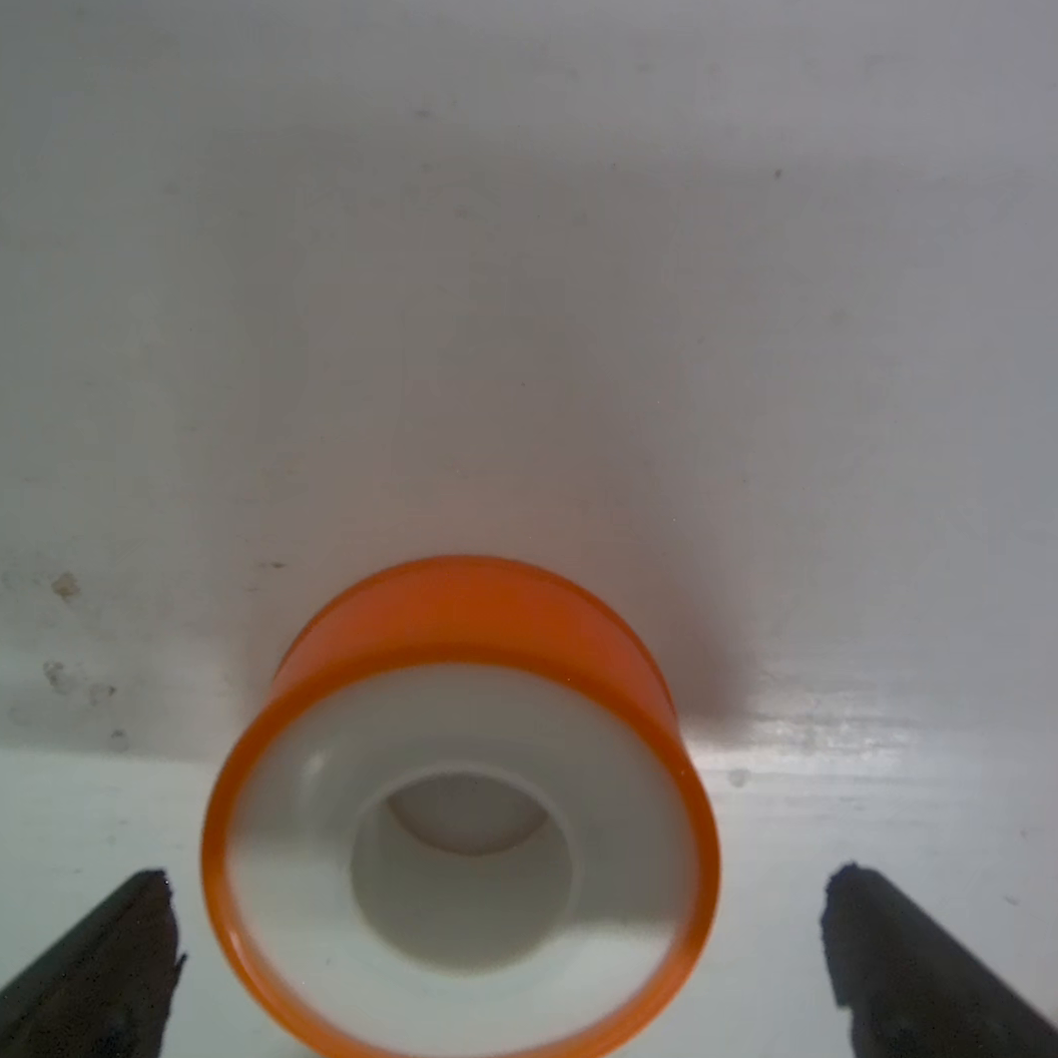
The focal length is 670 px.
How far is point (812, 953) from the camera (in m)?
0.126
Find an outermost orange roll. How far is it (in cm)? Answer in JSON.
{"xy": [523, 880], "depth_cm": 10.2}
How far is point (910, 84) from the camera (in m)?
0.086
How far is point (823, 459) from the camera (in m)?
0.099
